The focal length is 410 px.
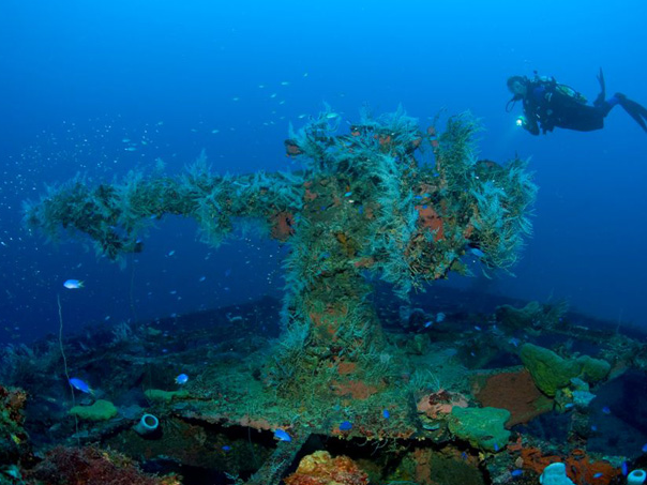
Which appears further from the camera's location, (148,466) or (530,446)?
(148,466)

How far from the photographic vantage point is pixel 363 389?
5752mm

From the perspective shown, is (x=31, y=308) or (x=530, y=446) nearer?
(x=530, y=446)

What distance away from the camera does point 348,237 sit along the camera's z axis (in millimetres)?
5983

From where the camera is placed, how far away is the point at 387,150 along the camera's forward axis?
5.81 meters

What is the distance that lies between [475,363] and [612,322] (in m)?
8.32

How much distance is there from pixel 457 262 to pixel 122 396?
7.12 m

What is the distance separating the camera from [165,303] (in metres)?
65.9

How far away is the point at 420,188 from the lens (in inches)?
221

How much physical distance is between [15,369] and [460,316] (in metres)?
9.45

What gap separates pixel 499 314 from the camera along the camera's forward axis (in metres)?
9.51

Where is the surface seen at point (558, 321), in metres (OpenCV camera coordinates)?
(5.39, 1.82, 9.32)

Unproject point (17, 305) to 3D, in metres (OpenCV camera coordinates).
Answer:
(-52.39, 10.85, 70.64)

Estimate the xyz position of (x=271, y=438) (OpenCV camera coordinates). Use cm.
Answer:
(-68, 259, 539)

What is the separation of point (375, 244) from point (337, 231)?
59cm

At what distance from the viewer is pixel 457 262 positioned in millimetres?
5677

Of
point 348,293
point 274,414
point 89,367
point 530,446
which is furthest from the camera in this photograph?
point 89,367

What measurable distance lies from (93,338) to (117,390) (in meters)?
4.57

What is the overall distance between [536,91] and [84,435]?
13936 millimetres

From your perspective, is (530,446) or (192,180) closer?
(530,446)

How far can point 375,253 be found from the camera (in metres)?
5.89

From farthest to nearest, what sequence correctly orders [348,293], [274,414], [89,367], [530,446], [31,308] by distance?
[31,308], [89,367], [348,293], [274,414], [530,446]

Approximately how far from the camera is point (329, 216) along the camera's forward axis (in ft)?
19.9
